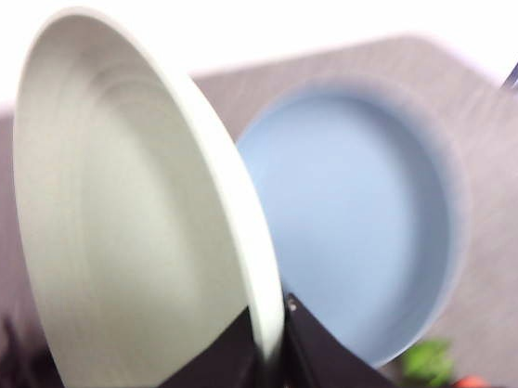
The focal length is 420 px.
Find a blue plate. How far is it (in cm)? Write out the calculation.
Location: (352, 183)
Edge pixels: (319, 88), (404, 349)
Size in pixels = sqrt((404 - 319)^2 + (349 - 88)^2) = 274 px
Physical size: about 19.1 cm
Depth = focal length * physical size / size in pixels = 420 * 19.1 / 274 = 29.3 cm
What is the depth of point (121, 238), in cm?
19.8
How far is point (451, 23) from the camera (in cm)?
91.0
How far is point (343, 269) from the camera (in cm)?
31.8
